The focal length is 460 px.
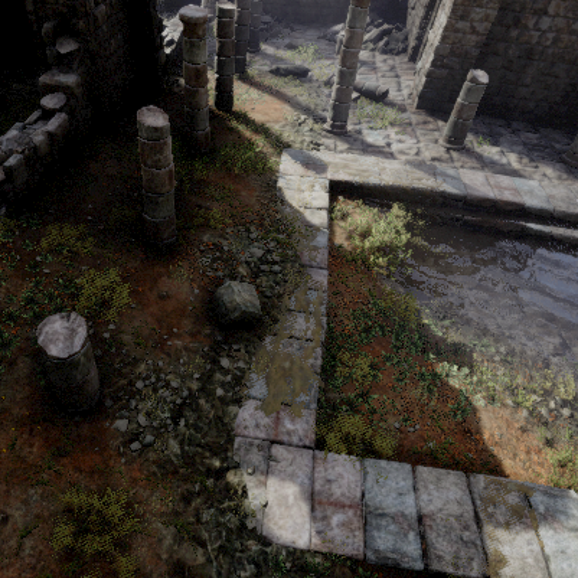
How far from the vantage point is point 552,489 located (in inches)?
265

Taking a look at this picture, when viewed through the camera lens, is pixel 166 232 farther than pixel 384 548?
Yes

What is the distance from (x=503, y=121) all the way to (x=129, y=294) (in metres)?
14.3

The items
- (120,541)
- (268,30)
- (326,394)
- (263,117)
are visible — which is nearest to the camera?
(120,541)

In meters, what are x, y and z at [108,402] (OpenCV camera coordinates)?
(-2.53, 1.56, 6.27)

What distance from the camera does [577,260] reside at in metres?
11.5

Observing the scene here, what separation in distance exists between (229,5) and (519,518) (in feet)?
41.1

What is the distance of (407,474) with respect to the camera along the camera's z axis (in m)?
6.62

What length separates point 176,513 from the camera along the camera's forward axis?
5729mm

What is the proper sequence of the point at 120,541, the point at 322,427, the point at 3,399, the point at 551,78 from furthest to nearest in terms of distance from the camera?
the point at 551,78, the point at 322,427, the point at 3,399, the point at 120,541

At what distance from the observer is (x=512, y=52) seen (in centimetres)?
1485

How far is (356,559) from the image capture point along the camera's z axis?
587cm

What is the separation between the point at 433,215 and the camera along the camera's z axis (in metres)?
12.0

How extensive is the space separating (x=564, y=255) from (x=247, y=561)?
9.81 m

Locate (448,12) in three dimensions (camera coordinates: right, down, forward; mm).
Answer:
(4684, -8300, 13859)

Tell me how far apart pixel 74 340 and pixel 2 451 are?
1.70 meters

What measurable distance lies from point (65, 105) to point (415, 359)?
8.46 m

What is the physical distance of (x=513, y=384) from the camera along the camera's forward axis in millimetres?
8530

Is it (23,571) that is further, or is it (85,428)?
(85,428)

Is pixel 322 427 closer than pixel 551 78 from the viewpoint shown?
Yes

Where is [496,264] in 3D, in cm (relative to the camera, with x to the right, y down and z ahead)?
(453, -61, 1096)

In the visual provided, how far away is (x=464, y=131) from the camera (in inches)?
542

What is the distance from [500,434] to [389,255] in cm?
396
